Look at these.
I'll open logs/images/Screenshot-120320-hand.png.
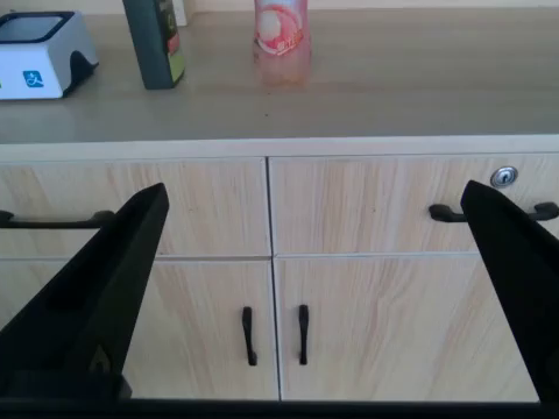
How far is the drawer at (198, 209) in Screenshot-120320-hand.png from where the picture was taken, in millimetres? The camera is 388 millimetres from the drawer at (198, 209) in Screenshot-120320-hand.png.
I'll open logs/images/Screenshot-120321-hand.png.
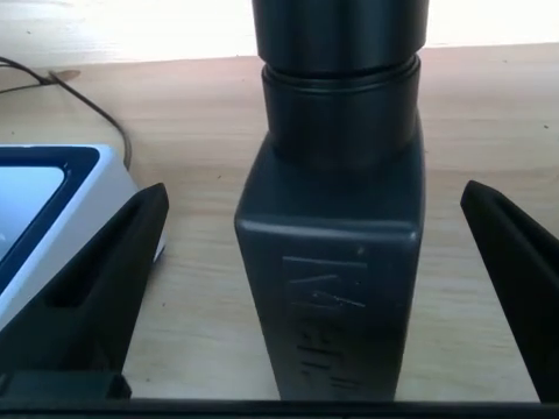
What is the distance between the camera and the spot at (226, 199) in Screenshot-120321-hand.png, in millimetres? 238 millimetres from the camera.
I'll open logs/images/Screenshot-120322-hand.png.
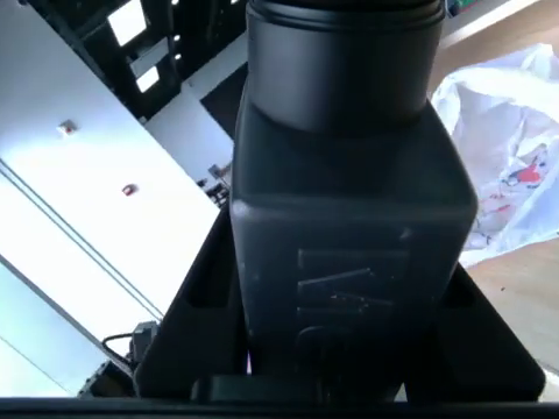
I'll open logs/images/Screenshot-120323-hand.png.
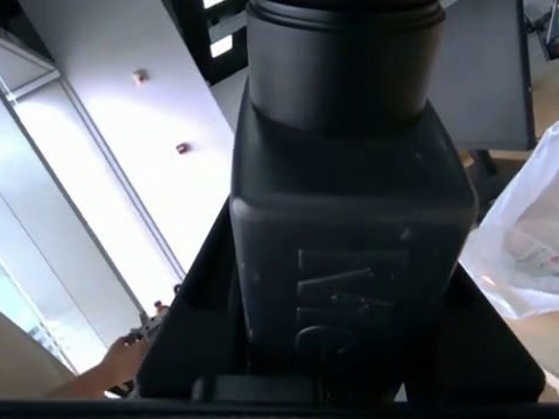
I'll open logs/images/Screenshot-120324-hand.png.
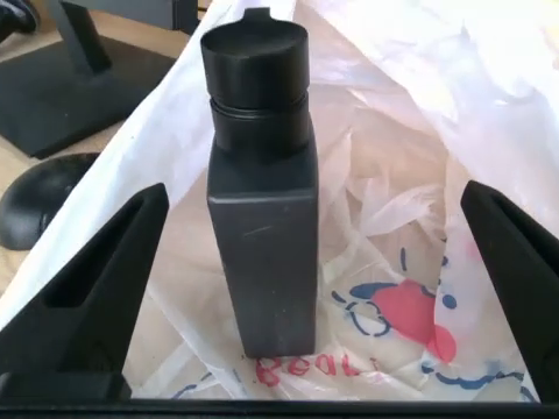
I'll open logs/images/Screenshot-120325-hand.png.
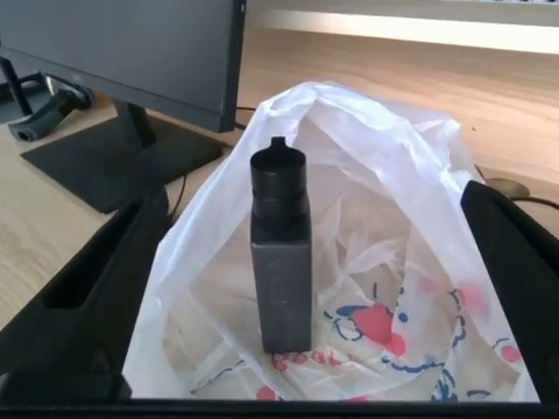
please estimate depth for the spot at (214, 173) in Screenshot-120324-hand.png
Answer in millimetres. About 114 millimetres.
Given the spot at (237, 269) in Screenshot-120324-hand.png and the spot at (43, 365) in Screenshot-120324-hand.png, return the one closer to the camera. The spot at (43, 365) in Screenshot-120324-hand.png, I think.
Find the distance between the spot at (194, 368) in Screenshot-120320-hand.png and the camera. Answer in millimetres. Roughly 609 millimetres from the viewpoint.
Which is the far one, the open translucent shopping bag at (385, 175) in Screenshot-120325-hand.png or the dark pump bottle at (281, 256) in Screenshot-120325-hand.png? The open translucent shopping bag sits farther back.
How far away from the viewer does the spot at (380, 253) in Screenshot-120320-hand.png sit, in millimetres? It's about 428 millimetres away.
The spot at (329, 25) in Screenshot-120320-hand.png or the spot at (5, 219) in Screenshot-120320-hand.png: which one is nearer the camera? The spot at (5, 219) in Screenshot-120320-hand.png is closer to the camera.
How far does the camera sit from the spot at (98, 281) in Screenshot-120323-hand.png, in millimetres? It's 2199 millimetres away.
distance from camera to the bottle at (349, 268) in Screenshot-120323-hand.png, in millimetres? Roughly 60 millimetres from the viewpoint.
